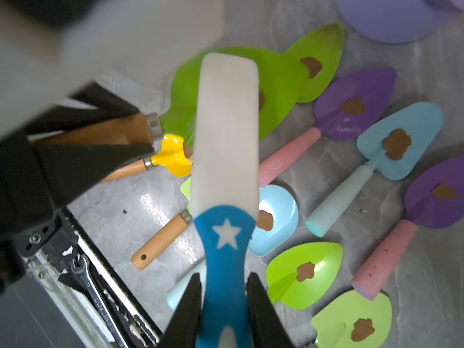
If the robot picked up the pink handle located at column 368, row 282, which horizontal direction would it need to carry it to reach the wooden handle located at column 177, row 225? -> left
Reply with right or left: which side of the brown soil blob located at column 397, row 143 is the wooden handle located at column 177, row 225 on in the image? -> left
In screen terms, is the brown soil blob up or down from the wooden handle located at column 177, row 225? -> up
